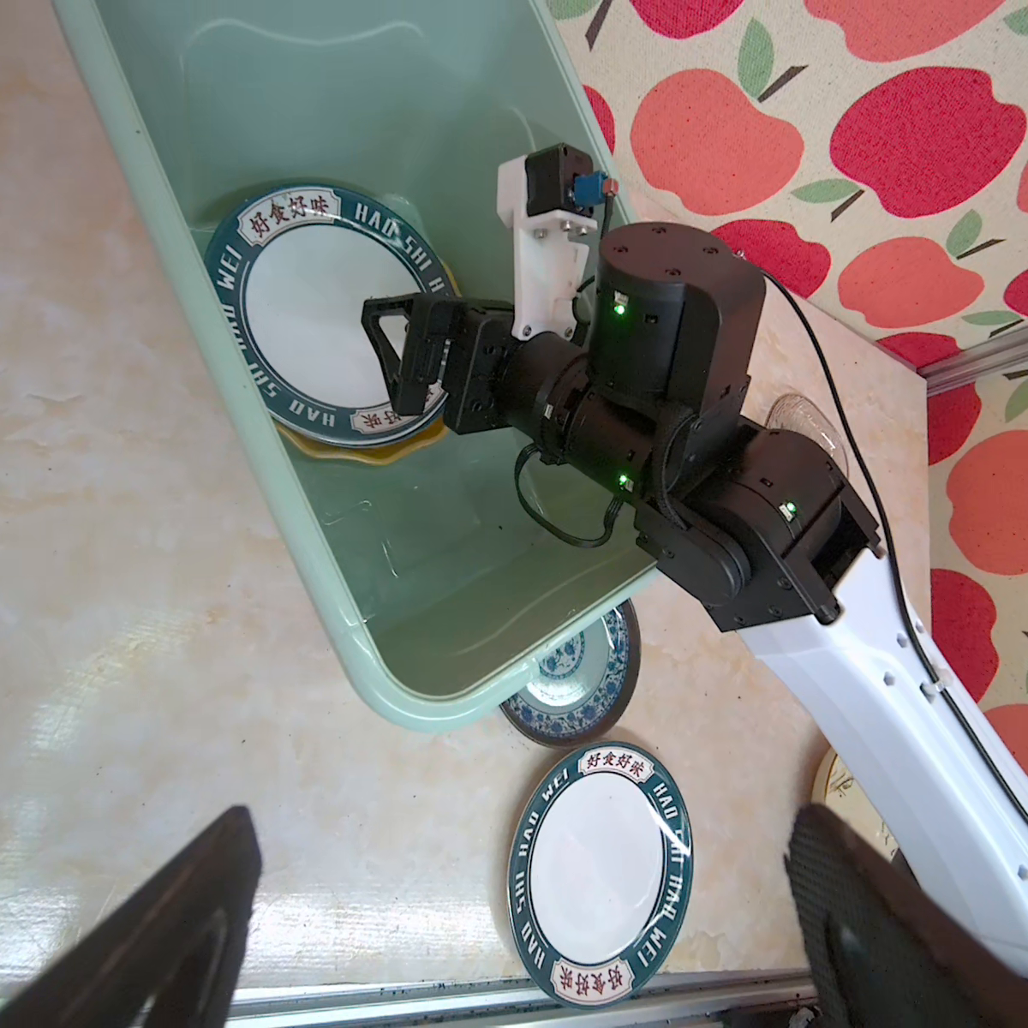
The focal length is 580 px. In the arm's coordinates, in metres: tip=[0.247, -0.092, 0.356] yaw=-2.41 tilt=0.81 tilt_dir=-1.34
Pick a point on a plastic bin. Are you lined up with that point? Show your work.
Plastic bin: pixel (388, 98)
Spot straight below the gripper: (291, 690)
Gap right in the image ≈ 0.020 m
Gap up in the image ≈ 0.371 m
Image right, in the arm's axes = (cos(yaw), sin(yaw)) = (cos(-2.41), sin(-2.41)) = (-0.744, -0.668)
Image up, in the arm's axes = (-sin(yaw), cos(yaw)) = (0.668, -0.744)
Move = gap right × image right + gap up × image up = 0.020 × (-0.744, -0.668) + 0.371 × (0.668, -0.744) = (0.233, -0.289) m
Target = tip + move = (0.247, -0.092) + (0.233, -0.289) = (0.480, -0.381) m
Length of the move = √(0.233² + (-0.289)²) = 0.371 m
Lined up (within 0.02 m)? 0.371 ≥ 0.02, so no
